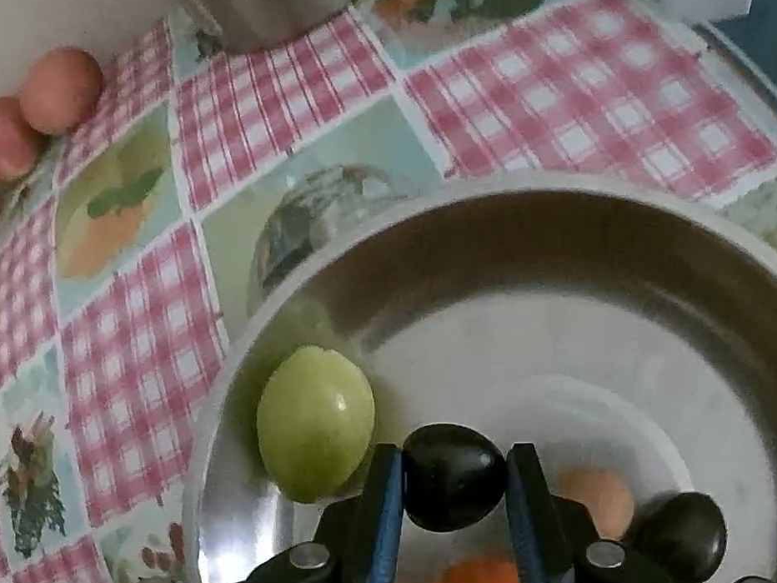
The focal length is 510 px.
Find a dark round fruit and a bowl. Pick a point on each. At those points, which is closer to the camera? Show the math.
Dark round fruit: at (453, 468), depth: about 11.6 cm
Bowl: at (610, 324), depth: about 16.8 cm
Depths: 11.6 < 16.8
Answer: dark round fruit
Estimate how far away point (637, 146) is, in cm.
18.6
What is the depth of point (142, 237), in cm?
24.4
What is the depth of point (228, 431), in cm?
16.8
